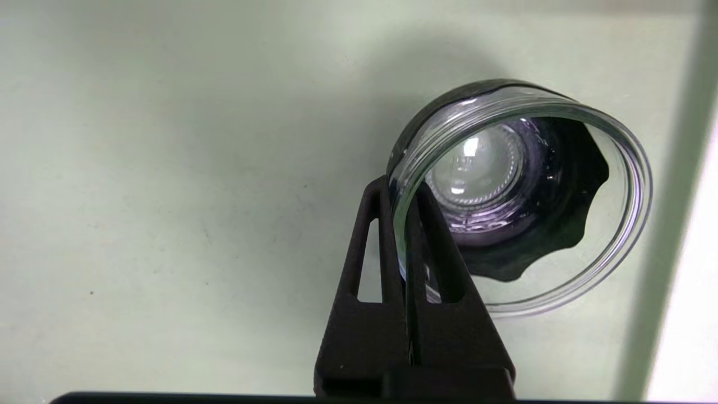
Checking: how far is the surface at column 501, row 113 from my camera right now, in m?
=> 0.134 m
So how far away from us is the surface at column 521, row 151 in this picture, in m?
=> 0.167 m
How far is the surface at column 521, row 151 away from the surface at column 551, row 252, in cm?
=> 5.0 cm
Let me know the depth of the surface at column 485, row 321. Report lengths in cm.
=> 8.5 cm
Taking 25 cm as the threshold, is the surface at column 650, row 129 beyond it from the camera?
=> no
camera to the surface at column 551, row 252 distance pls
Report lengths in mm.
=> 171 mm
